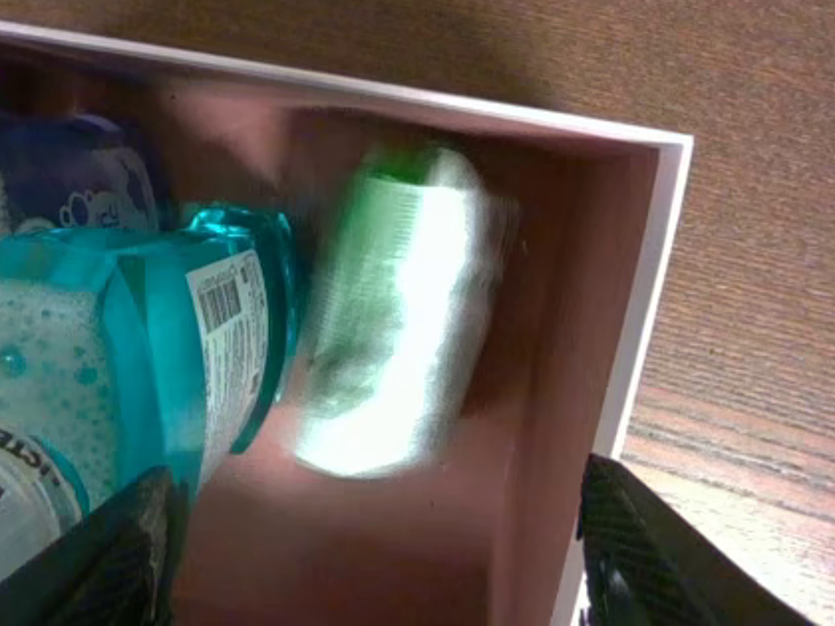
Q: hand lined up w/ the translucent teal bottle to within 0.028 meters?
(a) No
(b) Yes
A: a
